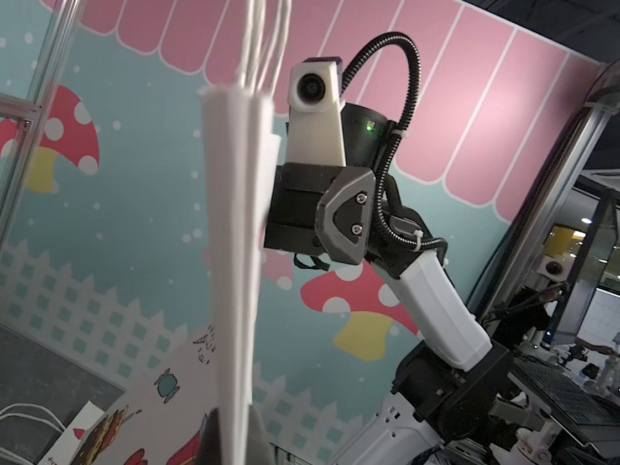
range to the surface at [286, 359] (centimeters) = 81.7
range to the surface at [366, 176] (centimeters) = 28.8
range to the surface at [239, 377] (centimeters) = 6.7
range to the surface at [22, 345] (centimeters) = 66.8
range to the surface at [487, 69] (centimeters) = 77.9
